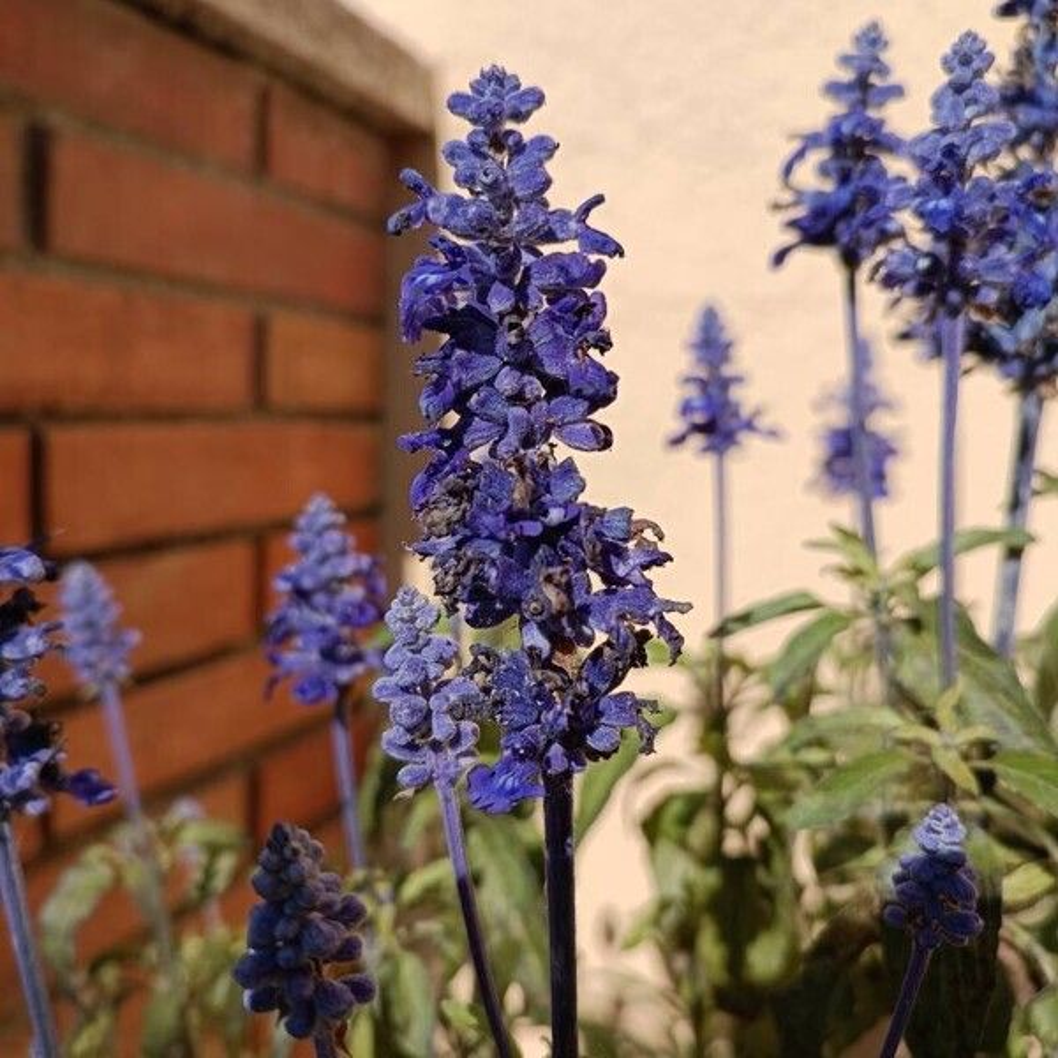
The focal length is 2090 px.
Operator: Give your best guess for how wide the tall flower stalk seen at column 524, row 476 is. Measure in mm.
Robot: About 30 mm
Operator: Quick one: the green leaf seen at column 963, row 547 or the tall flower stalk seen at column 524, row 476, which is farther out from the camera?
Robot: The green leaf
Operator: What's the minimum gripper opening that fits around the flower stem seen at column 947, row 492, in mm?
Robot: About 3 mm
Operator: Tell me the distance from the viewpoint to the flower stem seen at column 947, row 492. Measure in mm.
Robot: About 407 mm
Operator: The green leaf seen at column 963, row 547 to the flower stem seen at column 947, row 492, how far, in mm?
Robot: About 46 mm
